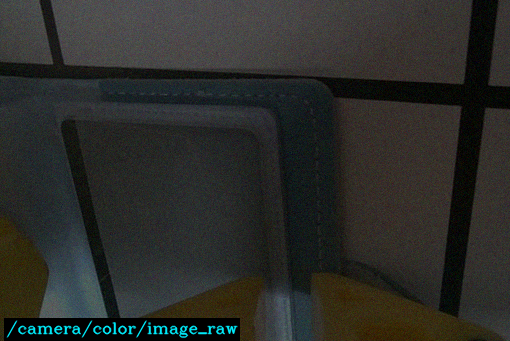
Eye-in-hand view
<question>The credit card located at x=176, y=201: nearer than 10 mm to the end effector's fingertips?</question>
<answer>no</answer>
